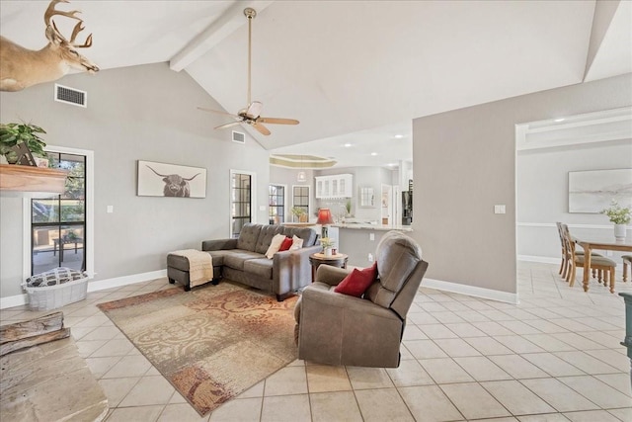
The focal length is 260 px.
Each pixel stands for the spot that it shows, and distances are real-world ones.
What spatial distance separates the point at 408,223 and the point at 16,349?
22.3 ft

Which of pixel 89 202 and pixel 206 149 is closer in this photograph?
pixel 89 202

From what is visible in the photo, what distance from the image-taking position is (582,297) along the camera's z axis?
3654mm

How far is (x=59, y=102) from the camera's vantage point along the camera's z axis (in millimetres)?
3637

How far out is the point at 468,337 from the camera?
101 inches

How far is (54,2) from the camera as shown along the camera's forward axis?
1659 mm

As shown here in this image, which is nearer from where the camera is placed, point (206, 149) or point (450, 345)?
point (450, 345)

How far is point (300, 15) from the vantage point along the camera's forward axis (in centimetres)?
329

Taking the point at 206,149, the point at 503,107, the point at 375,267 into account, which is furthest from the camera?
the point at 206,149

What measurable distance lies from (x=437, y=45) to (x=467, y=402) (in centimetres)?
349

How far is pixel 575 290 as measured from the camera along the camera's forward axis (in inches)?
157

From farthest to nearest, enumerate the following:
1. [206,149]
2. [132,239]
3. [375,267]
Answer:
[206,149]
[132,239]
[375,267]

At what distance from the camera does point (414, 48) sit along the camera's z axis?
10.5 feet

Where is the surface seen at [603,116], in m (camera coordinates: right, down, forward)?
(4.48, -1.47, 4.10)

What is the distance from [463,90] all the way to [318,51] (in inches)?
80.0

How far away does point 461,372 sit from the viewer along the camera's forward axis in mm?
2031

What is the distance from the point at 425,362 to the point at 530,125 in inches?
138

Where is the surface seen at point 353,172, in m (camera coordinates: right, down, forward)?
(1.32, -1.37, 9.38)

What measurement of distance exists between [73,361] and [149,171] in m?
3.57

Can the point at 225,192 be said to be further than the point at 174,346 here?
Yes

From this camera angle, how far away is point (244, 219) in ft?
20.0

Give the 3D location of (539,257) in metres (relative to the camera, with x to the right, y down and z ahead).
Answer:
(4.98, 1.03, 5.87)

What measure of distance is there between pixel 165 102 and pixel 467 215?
17.5 feet
